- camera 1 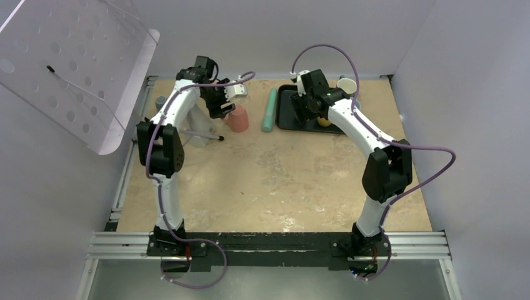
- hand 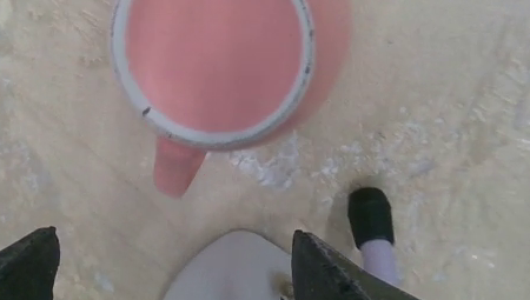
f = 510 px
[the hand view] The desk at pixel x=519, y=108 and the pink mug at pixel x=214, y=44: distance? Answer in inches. ~6 inches
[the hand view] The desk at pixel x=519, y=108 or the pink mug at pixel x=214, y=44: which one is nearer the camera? The pink mug, by the look of it.
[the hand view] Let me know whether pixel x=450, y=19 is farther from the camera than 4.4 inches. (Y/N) Y
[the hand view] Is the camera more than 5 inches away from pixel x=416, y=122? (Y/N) Y
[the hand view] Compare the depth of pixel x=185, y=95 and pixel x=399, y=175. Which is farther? Pixel x=399, y=175 is further away.
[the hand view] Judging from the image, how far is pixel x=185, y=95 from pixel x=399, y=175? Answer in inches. Best guess: 6 inches.
